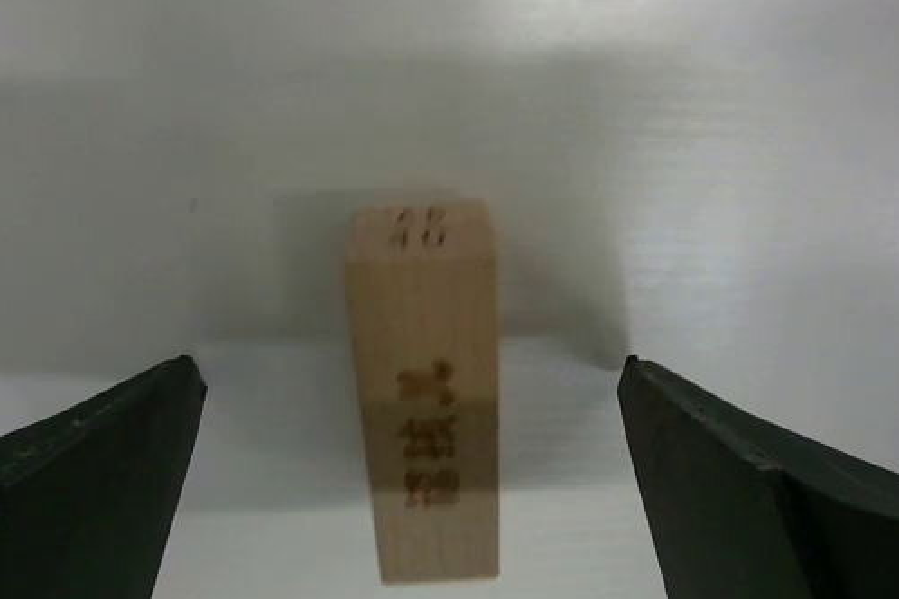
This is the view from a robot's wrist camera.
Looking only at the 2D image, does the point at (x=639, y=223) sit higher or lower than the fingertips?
higher

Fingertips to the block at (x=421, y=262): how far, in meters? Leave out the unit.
0.044

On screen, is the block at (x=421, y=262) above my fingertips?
yes

